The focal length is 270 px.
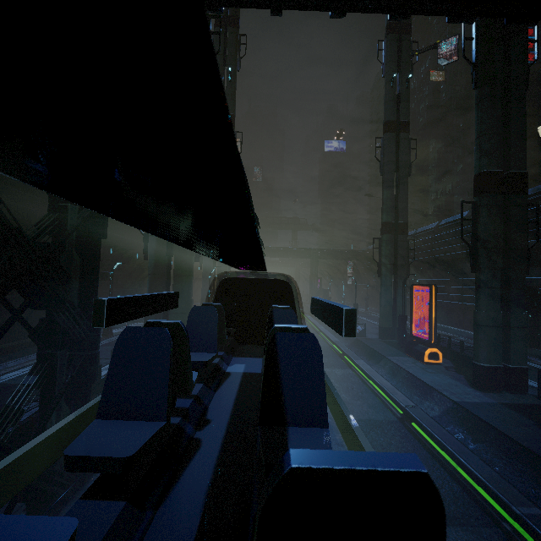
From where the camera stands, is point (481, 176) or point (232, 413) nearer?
point (232, 413)

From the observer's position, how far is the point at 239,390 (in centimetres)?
384

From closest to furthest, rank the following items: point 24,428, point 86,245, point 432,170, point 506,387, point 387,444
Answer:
point 86,245, point 24,428, point 387,444, point 506,387, point 432,170

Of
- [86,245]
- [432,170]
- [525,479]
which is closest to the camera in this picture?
[86,245]

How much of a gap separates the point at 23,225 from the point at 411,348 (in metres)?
27.5

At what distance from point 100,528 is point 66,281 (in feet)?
14.4

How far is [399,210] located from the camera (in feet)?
76.9

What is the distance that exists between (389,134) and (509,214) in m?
14.5

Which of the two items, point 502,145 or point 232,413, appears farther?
point 502,145

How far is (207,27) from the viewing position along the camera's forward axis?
269 mm

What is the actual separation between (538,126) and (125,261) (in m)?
54.2

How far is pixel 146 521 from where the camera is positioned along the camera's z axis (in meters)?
1.69

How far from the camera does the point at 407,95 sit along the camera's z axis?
78.4 feet

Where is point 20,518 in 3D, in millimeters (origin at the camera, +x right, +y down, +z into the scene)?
(-1081, 1074, 1171)

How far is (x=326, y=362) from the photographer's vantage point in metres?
19.9

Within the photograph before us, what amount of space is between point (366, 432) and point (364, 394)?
3906 millimetres

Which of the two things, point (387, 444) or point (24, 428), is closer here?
point (24, 428)

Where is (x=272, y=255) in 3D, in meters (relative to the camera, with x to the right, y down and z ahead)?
(0.46, -3.19, 58.25)

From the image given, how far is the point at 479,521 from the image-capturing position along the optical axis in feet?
21.9

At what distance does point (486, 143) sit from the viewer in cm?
1274

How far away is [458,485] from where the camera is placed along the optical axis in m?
7.89

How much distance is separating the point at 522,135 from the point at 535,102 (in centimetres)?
9202

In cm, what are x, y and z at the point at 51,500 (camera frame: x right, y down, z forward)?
(-435, 455, 536)
